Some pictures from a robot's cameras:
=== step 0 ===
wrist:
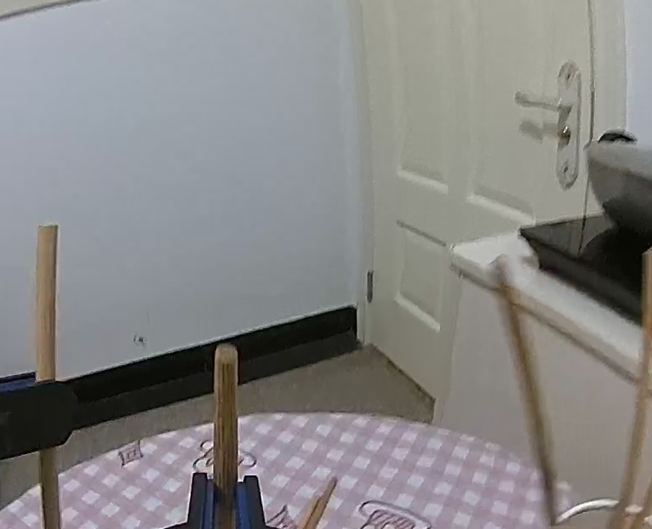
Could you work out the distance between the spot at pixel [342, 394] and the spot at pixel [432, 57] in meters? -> 1.05 m
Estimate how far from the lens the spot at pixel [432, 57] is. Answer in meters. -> 1.30 m
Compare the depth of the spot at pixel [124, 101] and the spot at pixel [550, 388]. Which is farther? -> The spot at pixel [124, 101]
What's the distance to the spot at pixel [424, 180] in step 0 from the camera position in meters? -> 1.48 m
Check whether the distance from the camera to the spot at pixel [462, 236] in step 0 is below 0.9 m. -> No
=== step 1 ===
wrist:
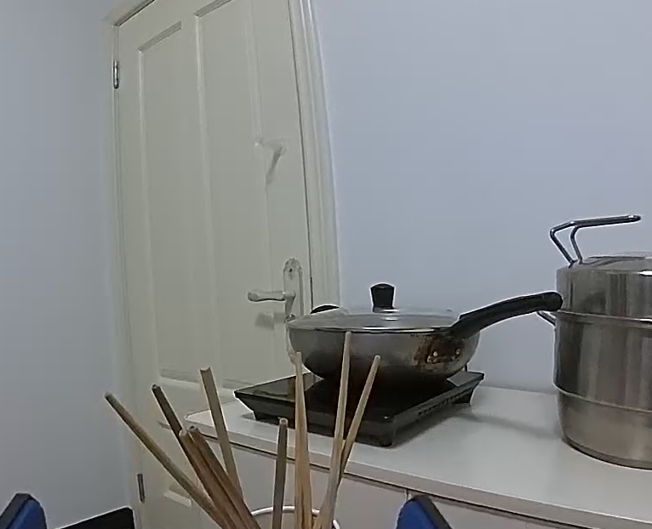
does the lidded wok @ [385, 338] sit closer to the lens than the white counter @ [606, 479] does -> No
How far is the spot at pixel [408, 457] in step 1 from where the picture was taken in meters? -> 0.61 m
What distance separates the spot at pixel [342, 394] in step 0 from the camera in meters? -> 1.66 m
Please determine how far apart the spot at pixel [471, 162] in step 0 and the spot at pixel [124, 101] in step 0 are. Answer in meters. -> 0.96 m
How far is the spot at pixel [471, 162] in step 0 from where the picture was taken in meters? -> 1.29 m
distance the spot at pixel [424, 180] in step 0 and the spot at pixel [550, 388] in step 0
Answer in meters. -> 1.02 m
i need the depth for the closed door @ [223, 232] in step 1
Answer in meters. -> 1.46 m
